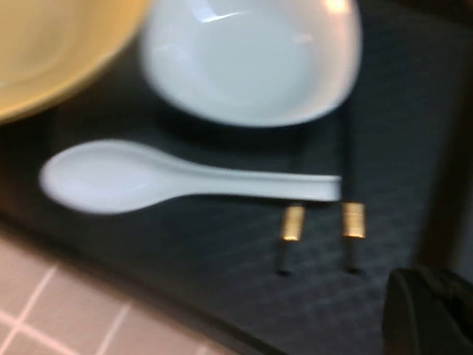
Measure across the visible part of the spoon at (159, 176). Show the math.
True size ~ 18.3 cm
Endpoints: (38, 176), (340, 176)
Apparent size = 340 - 38 = 302 px
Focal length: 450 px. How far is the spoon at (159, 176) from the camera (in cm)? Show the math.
Depth = focal length * true size / apparent size = 450 * 18.3 / 302 = 27.3 cm
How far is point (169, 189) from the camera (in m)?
0.27
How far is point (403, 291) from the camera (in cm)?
9.8
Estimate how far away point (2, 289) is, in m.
0.25
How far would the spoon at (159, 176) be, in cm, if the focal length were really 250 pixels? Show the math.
Depth = focal length * true size / apparent size = 250 * 18.3 / 302 = 15.1 cm
